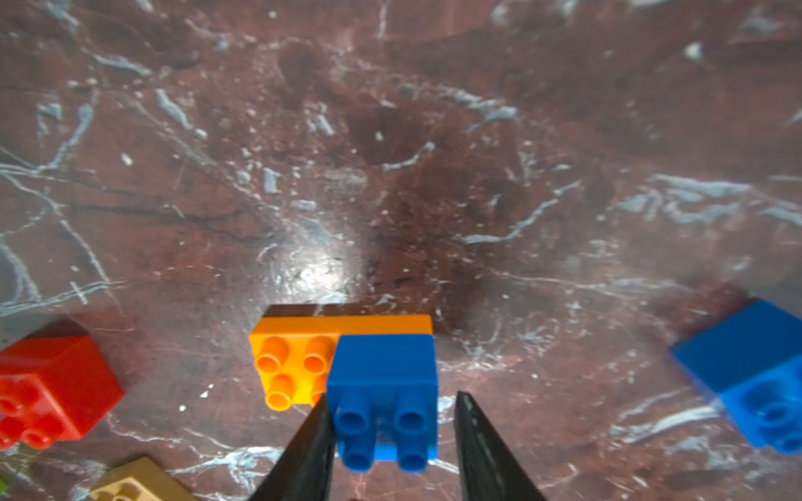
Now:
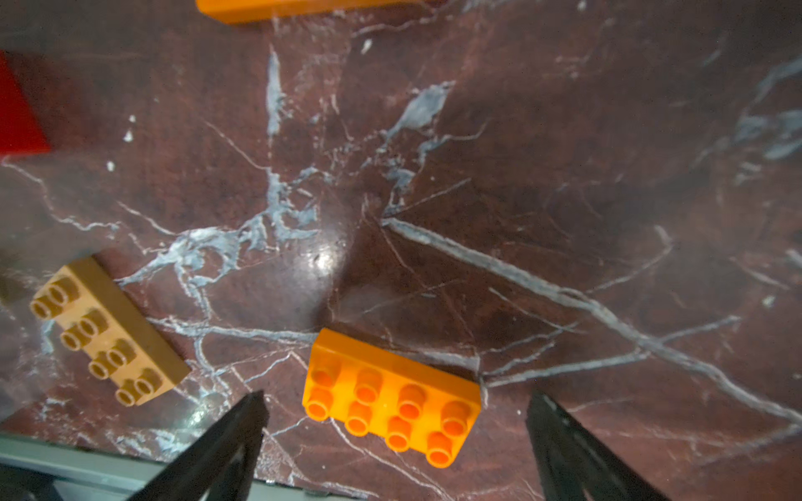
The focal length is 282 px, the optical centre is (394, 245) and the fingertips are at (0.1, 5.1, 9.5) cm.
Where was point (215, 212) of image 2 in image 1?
[273, 439]
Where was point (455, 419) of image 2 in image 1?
out of view
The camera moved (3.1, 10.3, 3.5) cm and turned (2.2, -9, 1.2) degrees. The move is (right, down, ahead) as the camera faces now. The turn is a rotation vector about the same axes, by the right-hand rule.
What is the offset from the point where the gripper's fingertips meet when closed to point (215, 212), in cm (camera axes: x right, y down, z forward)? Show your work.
Match in image 1: (273, 439)
Lens distortion: small, but non-square pixels can throw off triangulation
Depth ≈ 10.2 cm
Right of the camera = (x − centre x) × depth ÷ focal length = (215 − 394) × 10.2 ÷ 282 = -6.5 cm
Down from the camera = (y − centre y) × depth ÷ focal length = (212 − 245) × 10.2 ÷ 282 = -1.2 cm
From the fingertips = (right, down, depth) − fingertips = (-6.5, -1.2, 10.2) − (0.1, 5.1, 9.5) = (-6.6, -6.3, 0.7) cm
If I closed now, would that point be between the fingertips? no
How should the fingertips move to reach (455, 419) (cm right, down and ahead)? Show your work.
Match in image 1: out of view, so can't triangulate
Depth ≈ 9.9 cm
Right of the camera ≈ 2.1 cm
Down from the camera ≈ 5.7 cm
From the fingertips = (right, down, depth) − fingertips = (2.1, 5.7, 9.9) − (0.1, 5.1, 9.5) = (2.0, 0.6, 0.4) cm
If I closed now, would that point be between the fingertips? maybe
